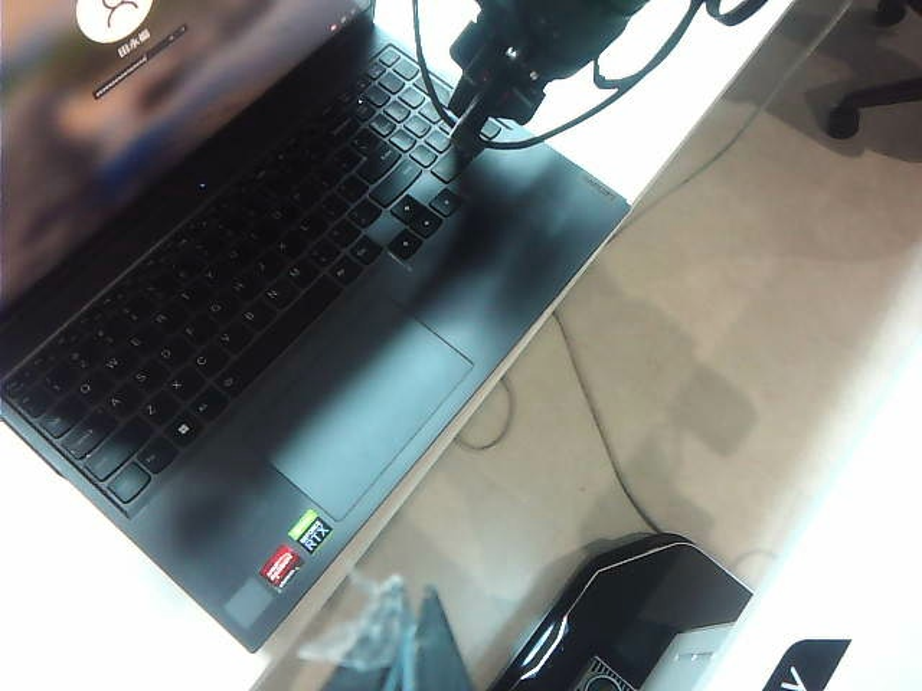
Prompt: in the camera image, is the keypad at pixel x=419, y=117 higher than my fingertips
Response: Yes.

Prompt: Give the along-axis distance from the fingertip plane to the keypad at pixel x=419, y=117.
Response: 0.416 m.

